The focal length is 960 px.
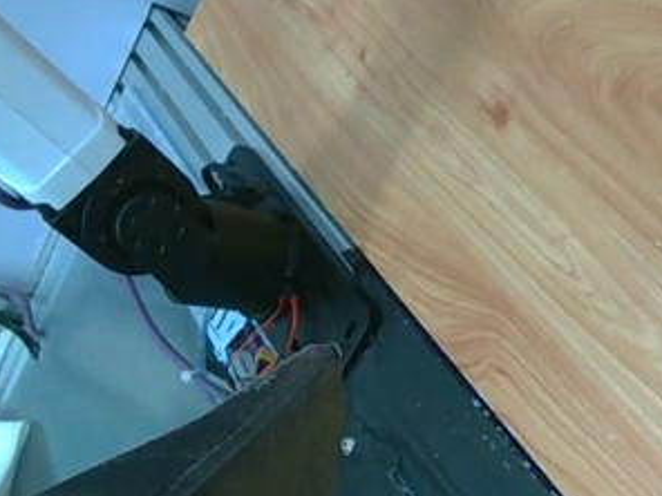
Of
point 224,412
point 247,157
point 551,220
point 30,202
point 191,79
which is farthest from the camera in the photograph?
point 191,79

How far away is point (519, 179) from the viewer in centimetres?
47.3

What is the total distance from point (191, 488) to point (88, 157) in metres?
0.427

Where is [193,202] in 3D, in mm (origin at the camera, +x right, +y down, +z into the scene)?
(-69, -25, 543)

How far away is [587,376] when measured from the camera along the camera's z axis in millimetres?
422

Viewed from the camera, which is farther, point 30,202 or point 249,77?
point 249,77

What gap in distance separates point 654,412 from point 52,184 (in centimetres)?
30.2

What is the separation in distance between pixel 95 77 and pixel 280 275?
34.4cm

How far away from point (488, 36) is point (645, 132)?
0.126 metres

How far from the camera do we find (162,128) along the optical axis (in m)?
0.785

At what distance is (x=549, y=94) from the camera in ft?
1.533

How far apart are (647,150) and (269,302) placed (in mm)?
262

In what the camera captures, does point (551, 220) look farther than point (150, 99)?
No

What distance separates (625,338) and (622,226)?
0.051 metres

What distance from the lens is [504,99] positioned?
492 mm

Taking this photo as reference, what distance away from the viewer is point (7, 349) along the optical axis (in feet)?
3.076

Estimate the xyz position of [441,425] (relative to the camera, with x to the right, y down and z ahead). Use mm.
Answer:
(58, 90, 490)

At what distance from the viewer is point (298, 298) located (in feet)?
1.939

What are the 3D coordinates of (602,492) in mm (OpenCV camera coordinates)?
(118, 107, 404)

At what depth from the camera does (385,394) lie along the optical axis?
20.75 inches

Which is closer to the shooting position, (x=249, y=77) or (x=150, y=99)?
(x=249, y=77)

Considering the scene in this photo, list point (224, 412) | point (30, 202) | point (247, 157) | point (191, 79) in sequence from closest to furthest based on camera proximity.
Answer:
point (224, 412), point (30, 202), point (247, 157), point (191, 79)

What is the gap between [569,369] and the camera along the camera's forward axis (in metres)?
0.430
